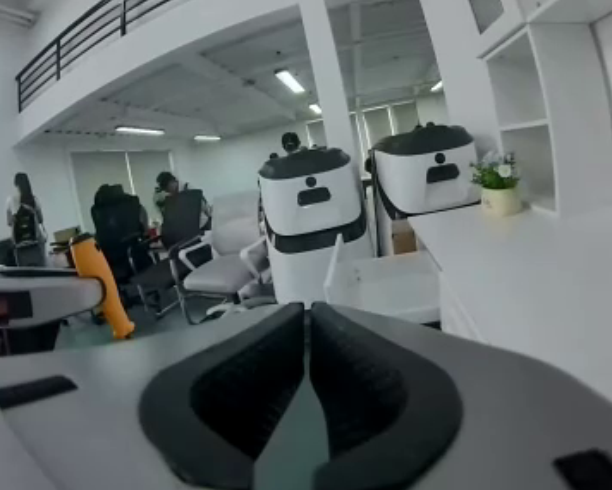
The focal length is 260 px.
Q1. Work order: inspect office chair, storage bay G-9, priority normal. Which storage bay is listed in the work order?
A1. The work order lists storage bay G-9.

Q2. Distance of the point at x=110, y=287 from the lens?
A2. 20 cm

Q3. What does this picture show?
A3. A robot gripper's view of a bright office with white furniture, black-and-white machines, office chairs and a few people in the background.

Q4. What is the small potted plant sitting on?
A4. The potted plant is sitting on a white countertop.

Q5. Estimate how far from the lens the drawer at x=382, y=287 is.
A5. 87 cm

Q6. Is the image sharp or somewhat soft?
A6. Somewhat soft

